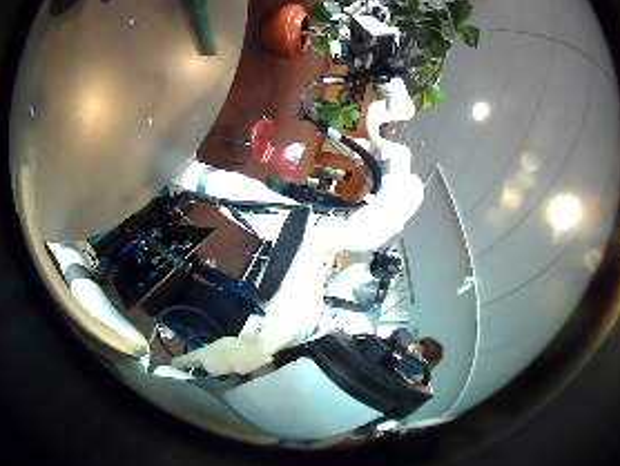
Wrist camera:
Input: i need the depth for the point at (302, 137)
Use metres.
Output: about 4.07 m
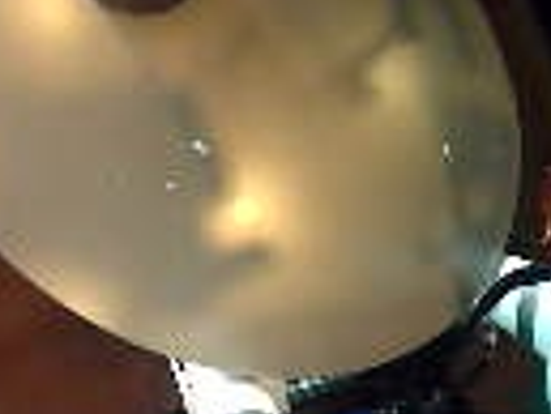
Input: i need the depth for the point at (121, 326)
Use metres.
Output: about 0.29 m
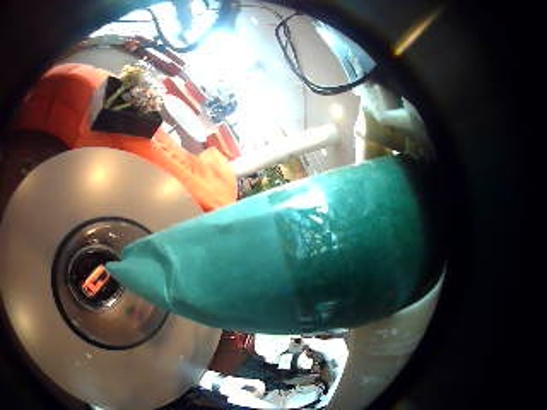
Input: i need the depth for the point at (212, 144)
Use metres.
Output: about 2.73 m
